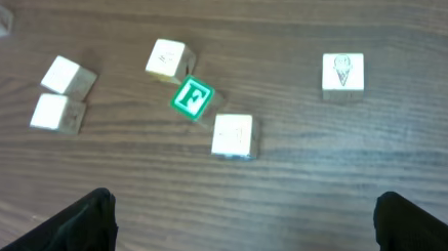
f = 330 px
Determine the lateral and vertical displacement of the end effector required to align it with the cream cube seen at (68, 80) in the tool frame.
Left by 0.174 metres, down by 0.052 metres.

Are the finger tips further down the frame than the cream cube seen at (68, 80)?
Yes.

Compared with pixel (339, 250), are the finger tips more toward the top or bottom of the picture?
Top.

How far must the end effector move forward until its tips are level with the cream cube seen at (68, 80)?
0.209 metres.

